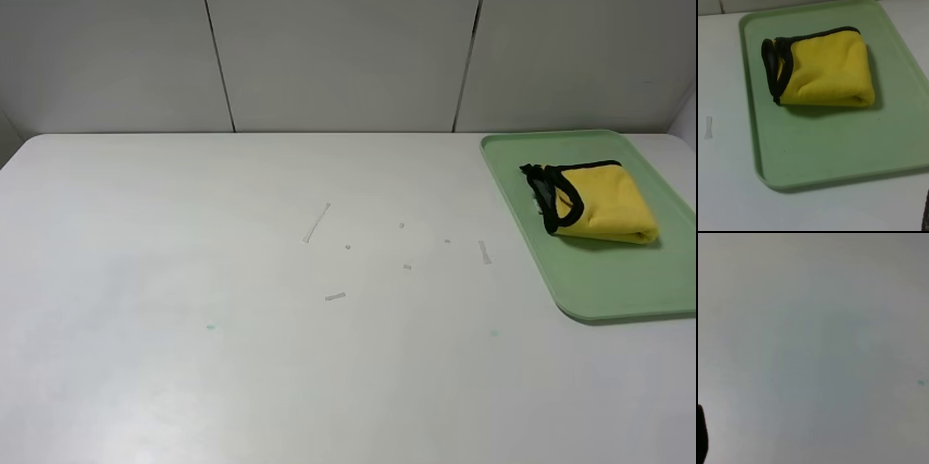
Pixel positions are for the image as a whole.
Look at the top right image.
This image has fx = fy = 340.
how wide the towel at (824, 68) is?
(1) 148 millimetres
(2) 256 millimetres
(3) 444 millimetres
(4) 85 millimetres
1

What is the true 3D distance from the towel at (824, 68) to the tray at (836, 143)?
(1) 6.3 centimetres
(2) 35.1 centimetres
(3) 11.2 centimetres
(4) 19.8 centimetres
3

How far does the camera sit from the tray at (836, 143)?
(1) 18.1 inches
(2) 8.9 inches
1

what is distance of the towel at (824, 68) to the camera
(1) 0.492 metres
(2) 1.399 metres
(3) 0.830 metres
1

